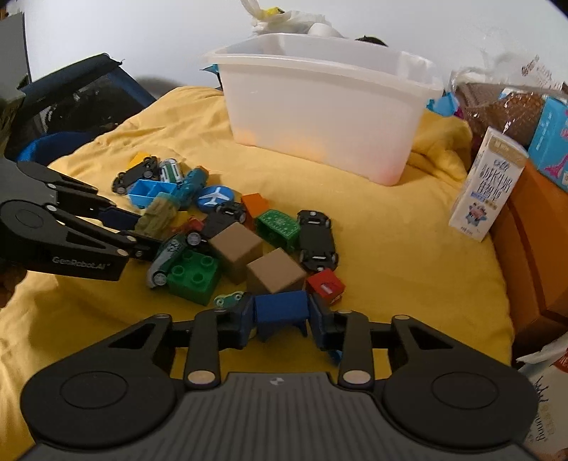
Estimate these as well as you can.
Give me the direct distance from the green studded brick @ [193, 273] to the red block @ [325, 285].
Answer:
0.090 meters
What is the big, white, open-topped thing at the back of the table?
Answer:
A plastic bin
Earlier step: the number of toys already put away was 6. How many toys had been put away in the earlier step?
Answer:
6 toys
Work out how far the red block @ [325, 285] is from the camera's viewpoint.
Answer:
0.172 meters
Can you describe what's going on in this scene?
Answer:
A black gripper reaches toward a pile of small toys and blocks on a table covered with yellow cloth. Another black gripper comes in from the left. A container stands behind the pile, and some packaging sits off to the right.
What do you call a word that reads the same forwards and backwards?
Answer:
A palindrome
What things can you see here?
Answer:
I can see toy cars, wooden blocks, colourful bricks, a white bin, a printed carton, a yellow cloth and two black grippers.
